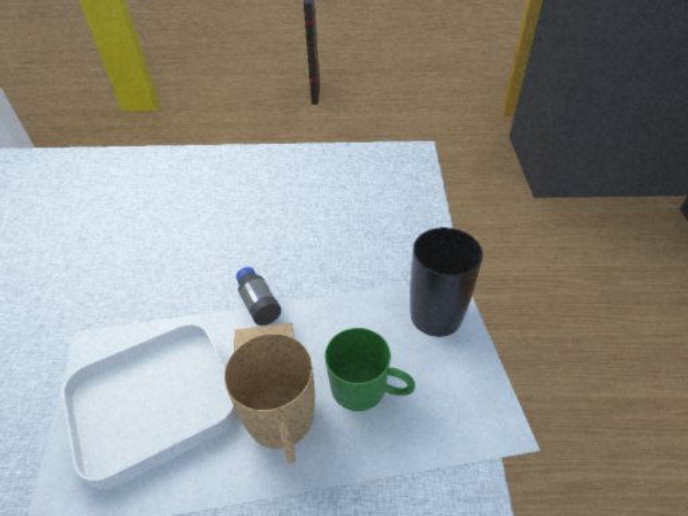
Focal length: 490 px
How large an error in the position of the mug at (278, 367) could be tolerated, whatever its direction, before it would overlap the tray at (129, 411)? approximately 0.3in
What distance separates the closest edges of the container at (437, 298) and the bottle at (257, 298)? approximately 7.2in
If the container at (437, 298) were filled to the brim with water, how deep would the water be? approximately 5.2in
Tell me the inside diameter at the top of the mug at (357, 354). approximately 3.0in
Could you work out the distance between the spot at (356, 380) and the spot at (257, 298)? approximately 7.0in
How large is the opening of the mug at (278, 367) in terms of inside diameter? approximately 3.7in
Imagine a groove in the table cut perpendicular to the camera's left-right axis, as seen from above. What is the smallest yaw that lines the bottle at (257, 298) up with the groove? approximately 27°
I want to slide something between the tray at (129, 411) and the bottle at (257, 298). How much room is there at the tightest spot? approximately 2.4in
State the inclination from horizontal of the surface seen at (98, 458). approximately 0°
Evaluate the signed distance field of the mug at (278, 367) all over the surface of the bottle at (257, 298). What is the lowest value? approximately 3.7in
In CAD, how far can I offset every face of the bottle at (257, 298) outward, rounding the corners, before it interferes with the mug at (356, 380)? approximately 4.6in
